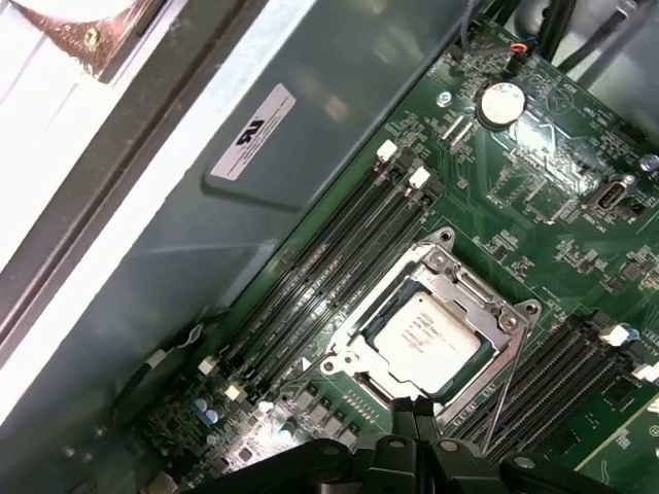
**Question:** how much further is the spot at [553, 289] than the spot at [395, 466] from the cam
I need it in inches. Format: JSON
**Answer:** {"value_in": 4.1}

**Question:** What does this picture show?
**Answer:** A black gripper reaches over the inside of a computer case, where a green circuit board carries a processor in a metal socket frame, memory slots on either side and a round battery.

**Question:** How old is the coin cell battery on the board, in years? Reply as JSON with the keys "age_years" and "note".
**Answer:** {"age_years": null, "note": "The battery's age can't be told from the photo."}

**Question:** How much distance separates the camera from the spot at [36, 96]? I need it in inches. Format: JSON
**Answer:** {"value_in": 10.7}

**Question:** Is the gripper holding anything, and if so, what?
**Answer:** Nothing that can be seen.

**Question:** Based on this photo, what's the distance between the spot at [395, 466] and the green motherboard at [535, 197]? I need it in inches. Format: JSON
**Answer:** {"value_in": 6.2}

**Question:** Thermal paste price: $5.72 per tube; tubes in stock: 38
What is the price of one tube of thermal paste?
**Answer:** One tube of thermal paste costs $5.72.

